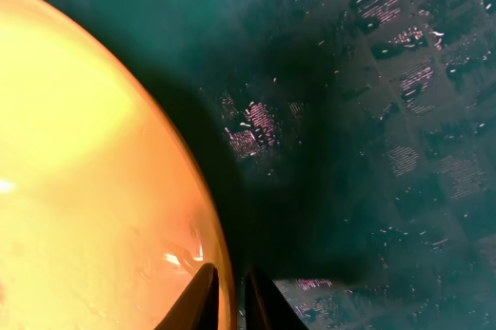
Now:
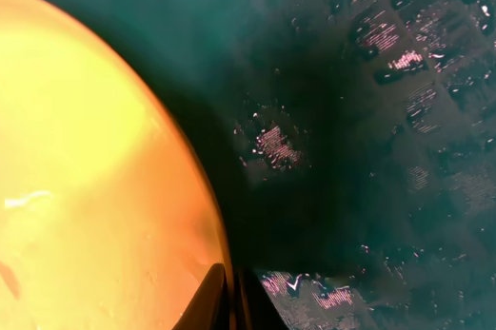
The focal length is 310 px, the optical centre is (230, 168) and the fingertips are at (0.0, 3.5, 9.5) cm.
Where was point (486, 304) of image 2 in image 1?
[462, 289]
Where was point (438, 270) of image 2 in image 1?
[419, 254]
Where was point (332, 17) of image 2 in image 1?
out of view
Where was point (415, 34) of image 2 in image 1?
[418, 8]
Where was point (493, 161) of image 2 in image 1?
[483, 145]
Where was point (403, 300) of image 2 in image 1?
[382, 282]
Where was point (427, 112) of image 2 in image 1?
[423, 92]
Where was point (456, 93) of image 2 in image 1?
[453, 74]
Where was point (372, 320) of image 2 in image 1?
[350, 302]
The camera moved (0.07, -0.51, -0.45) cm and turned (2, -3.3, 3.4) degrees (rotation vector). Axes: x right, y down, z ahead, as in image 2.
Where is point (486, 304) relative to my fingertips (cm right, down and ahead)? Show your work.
Match in image 1: (462, 289)
Lens distortion: small, but the parallax is too slight for a reliable depth
Depth ≈ 8.7 cm
Right of the camera = (x - centre x) × depth / focal length = (486 - 230) × 8.7 / 310 = 7.2 cm
Down from the camera = (y - centre y) × depth / focal length = (304 - 168) × 8.7 / 310 = 3.8 cm
Offset = (right, down, depth) - fingertips = (7.2, 3.8, 8.7) - (0.0, 3.5, 9.5) = (7.2, 0.3, -0.8) cm
Would the fingertips close on that exact spot? no
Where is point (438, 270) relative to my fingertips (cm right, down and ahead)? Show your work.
Match in image 1: (419, 254)
Lens distortion: small
Without the rotation = (419, 254) rotated by (-2, 3.3, -3.4) degrees = (452, 257)
Parallax in x = 452 - 438 = 14 px
Pixels from centre = 452 - 230 = 222 px
Depth = (focal length × move right - pixels from centre × move ahead) / parallax = (310 × 0.07 - 222 × (-0.45)) / 14 = (21.7 - (-99.9)) / 14 = 121.6 / 14 = 8.7 cm
Right of the camera = (x - centre x) × depth / focal length = (438 - 230) × 8.7 / 310 = 5.8 cm
Down from the camera = (y - centre y) × depth / focal length = (270 - 168) × 8.7 / 310 = 2.9 cm
Offset = (right, down, depth) - fingertips = (5.8, 2.9, 8.7) - (0.0, 3.5, 9.5) = (5.8, -0.6, -0.8) cm
Would the fingertips close on that exact spot? no
